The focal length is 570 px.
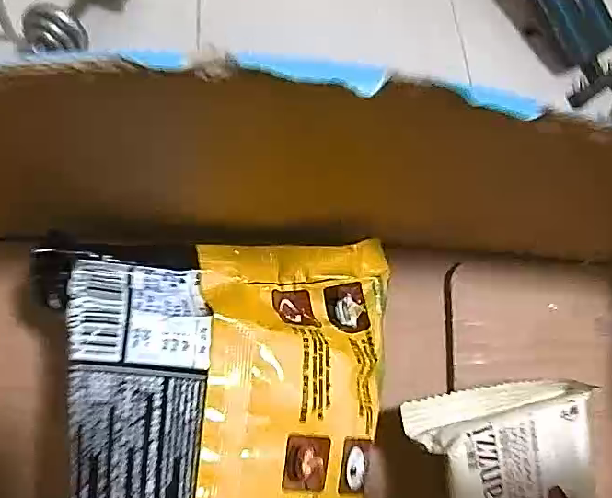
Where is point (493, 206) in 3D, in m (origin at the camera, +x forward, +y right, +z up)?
(0.187, 0.064, 0.016)

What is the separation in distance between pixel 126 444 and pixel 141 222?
2.86 inches

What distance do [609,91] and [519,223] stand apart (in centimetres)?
139.2

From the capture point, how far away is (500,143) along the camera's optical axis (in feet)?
0.466

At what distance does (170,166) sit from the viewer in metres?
0.146

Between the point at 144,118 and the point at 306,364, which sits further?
the point at 306,364

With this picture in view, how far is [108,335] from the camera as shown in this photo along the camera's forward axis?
0.518 feet

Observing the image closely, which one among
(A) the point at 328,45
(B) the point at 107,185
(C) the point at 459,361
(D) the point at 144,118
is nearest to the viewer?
(D) the point at 144,118

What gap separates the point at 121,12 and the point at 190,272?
1.044 m

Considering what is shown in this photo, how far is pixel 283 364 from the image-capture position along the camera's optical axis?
174 millimetres

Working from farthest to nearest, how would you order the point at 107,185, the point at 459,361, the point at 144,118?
the point at 459,361, the point at 107,185, the point at 144,118

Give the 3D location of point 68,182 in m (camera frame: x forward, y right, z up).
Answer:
(0.149, -0.066, 0.020)

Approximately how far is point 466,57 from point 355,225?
1163 millimetres

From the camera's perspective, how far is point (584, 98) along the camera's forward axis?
128.5 cm

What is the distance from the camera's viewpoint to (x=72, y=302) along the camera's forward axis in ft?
0.522

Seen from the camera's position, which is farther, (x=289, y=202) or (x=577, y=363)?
(x=577, y=363)

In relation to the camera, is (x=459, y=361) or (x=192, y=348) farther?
(x=459, y=361)

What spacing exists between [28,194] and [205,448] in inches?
3.68

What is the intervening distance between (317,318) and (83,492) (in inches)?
3.66

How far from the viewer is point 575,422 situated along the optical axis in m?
0.201

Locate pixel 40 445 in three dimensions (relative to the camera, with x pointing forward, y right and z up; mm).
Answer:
(181, -97, -69)

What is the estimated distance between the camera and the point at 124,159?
14.0 cm

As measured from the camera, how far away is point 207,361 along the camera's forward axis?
0.544 ft
